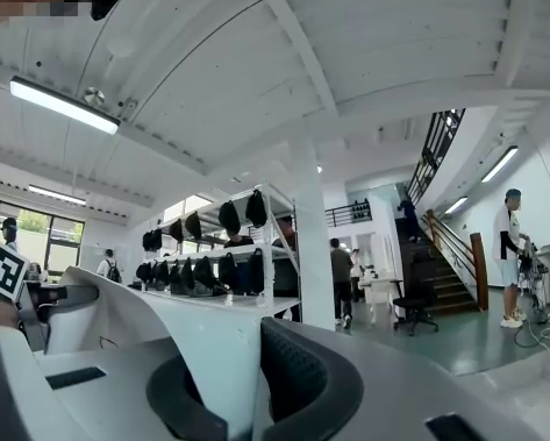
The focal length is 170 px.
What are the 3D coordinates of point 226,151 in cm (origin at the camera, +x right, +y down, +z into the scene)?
(-65.8, -94.3, 228.1)

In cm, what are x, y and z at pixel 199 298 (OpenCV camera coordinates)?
(-72.6, 74.9, 151.8)

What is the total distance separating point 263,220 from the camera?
1.123 metres

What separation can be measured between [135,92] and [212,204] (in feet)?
4.490

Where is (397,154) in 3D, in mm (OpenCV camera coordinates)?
(4572, -2519, 5742)

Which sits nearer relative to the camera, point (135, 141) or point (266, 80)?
point (266, 80)

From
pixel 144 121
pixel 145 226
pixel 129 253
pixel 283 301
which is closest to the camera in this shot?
pixel 283 301

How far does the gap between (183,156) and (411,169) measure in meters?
7.268

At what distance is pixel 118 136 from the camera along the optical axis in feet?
4.745

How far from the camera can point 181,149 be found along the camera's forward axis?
211.4cm

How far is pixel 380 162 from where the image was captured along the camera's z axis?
6.019 meters

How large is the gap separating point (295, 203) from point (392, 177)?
263.27 inches

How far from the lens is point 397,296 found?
2340 millimetres

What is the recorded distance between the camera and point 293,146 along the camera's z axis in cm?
178.3

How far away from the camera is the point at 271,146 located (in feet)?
6.326

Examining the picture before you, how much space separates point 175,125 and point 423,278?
3890 millimetres

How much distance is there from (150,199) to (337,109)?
3767 mm

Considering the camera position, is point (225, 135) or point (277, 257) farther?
point (225, 135)

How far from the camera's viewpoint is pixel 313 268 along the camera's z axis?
138.9cm

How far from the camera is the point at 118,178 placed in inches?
95.78

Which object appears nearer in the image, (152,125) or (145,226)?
(152,125)

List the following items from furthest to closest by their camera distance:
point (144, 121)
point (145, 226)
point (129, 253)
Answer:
point (145, 226) → point (129, 253) → point (144, 121)

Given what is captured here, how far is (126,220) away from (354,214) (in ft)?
25.535
